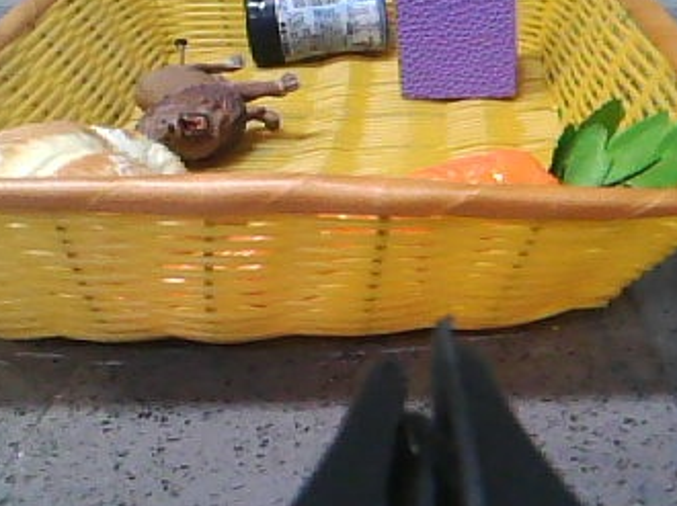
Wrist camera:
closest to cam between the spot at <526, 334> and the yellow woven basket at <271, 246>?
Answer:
The yellow woven basket at <271, 246>
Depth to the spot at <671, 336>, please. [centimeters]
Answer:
31.9 centimeters
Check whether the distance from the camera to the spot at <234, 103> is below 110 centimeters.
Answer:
Yes
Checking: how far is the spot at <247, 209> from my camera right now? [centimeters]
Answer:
25.6 centimeters
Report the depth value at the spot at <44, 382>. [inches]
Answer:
12.4 inches
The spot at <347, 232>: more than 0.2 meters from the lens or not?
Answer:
Yes
